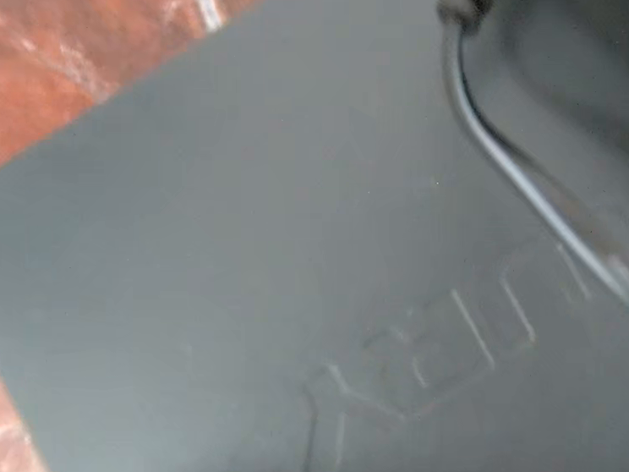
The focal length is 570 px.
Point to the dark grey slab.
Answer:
(348, 308)

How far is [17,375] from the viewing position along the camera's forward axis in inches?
3.44

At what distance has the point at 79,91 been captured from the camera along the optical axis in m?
0.118

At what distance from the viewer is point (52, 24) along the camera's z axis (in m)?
0.121

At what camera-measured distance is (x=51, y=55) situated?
0.393 feet

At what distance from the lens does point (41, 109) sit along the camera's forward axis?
11.9 cm
